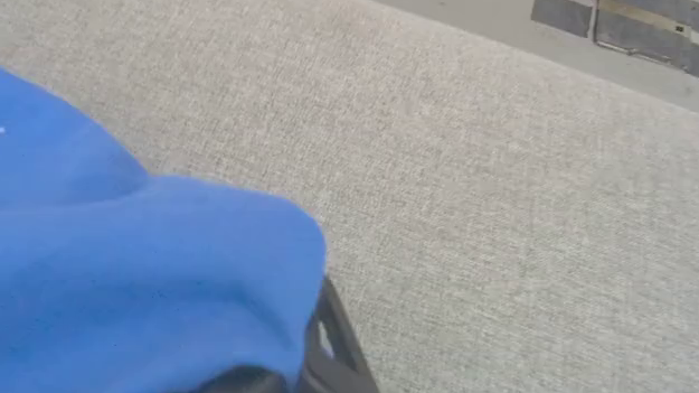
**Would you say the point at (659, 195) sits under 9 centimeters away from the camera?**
no

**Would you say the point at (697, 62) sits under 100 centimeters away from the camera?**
yes

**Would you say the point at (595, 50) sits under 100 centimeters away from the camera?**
yes

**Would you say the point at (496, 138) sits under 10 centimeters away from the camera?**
no

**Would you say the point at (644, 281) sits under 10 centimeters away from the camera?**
no

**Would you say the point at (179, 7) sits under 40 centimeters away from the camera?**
yes

